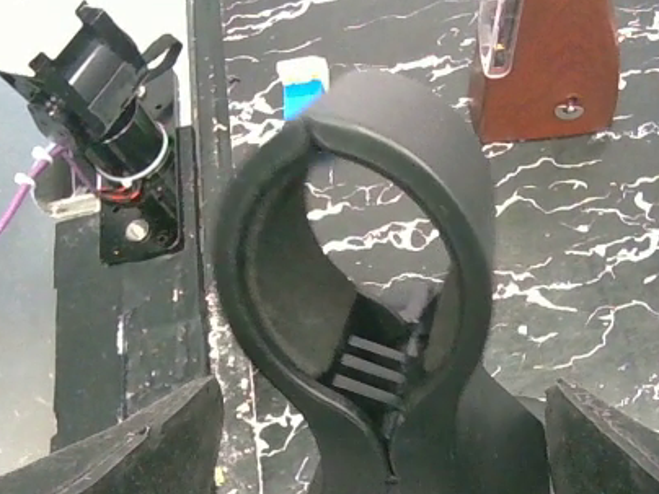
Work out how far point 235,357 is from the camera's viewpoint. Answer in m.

0.489 metres

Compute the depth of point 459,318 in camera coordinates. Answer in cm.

9.7 centimetres

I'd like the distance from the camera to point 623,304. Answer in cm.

42.3 centimetres

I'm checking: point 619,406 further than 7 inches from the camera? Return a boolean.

true

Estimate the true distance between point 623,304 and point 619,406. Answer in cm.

7.3 centimetres

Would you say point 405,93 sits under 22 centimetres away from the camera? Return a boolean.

true

